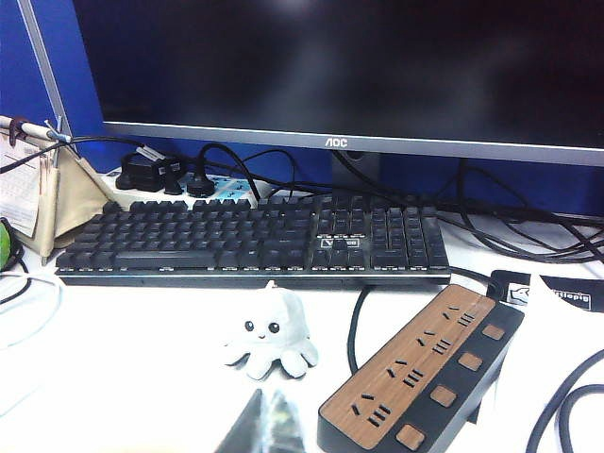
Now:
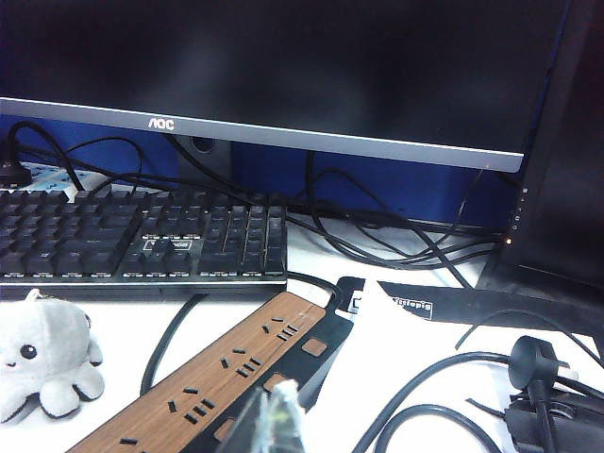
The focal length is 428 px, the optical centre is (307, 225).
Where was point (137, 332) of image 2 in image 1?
[329, 315]
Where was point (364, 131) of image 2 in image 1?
[525, 139]
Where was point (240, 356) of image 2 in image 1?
[431, 337]
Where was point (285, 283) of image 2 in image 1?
[449, 276]
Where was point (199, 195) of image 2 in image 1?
[357, 199]
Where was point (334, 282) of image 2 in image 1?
[489, 275]
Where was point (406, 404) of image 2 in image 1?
[580, 383]
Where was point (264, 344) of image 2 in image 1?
[449, 329]
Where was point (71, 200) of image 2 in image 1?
[253, 206]
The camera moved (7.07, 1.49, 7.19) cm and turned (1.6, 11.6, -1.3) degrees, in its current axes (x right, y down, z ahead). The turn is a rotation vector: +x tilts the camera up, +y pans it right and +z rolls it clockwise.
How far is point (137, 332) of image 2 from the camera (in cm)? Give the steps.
Match in image 1: (329, 315)
Lens distortion: small
Without the rotation = (329, 315) rotated by (-1.6, -11.6, 1.3) degrees = (239, 328)
Parallax in x = 239 − 137 = 102 px
Pixels from centre = 239 − 307 = -68 px
Depth = (focal length × move right − pixels from centre × move ahead) / parallax = (428 × 7.07 − (-68) × 7.19) / 102 = (3025.96 − (-488.92)) / 102 = 3514.88 / 102 = 34.5 cm
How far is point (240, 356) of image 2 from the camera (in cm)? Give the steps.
Match in image 1: (431, 337)
Lens distortion: small
Without the rotation = (431, 337) rotated by (-1.6, -11.6, 1.3) degrees = (339, 347)
Parallax in x = 339 − 240 = 99 px
Pixels from centre = 339 − 307 = 32 px
Depth = (focal length × move right − pixels from centre × move ahead) / parallax = (428 × 7.07 − 32 × 7.19) / 99 = (3025.96 − 230.08) / 99 = 2795.88 / 99 = 28.2 cm
